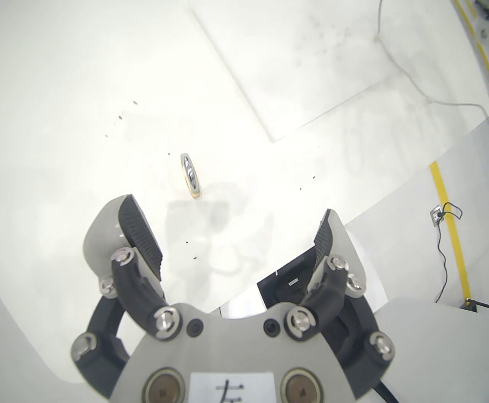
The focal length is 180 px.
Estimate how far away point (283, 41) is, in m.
0.237
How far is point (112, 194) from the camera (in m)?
0.195
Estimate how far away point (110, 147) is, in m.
0.194
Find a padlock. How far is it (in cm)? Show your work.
Pixel: (191, 175)
Edges: (183, 153), (197, 198)
Span in pixels = sqrt((197 - 183)^2 + (198 - 153)^2) = 47 px
Actual span: about 5.3 cm
Distance from the camera = focal length * actual span / span in pixels = 180 * 5.3 / 47 = 20.3 cm
